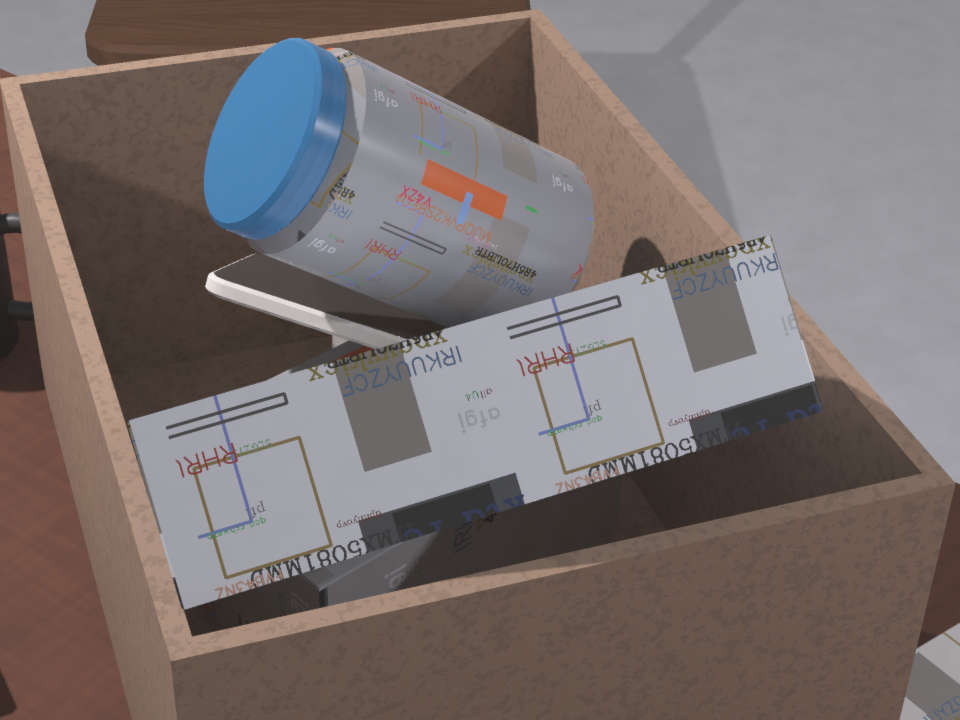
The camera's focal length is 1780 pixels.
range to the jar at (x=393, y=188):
67.6 cm
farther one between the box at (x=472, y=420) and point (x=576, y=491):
Point (x=576, y=491)
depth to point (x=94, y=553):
75.6 cm
